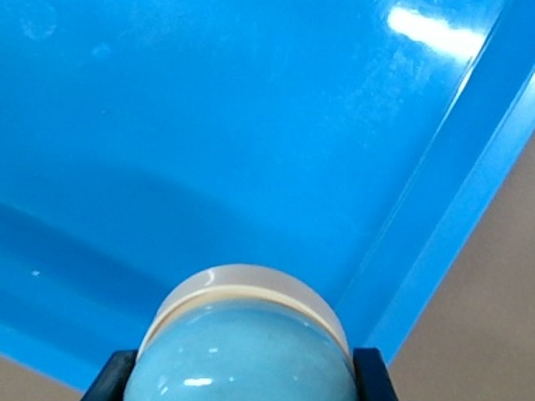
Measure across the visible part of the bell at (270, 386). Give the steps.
Physical size ≈ 5.2 cm
Edge pixels: (126, 386), (356, 386)
Size in pixels = 356 − 126 = 230 px
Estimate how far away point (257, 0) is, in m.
0.22
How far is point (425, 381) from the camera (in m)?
0.26
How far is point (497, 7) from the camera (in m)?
0.22
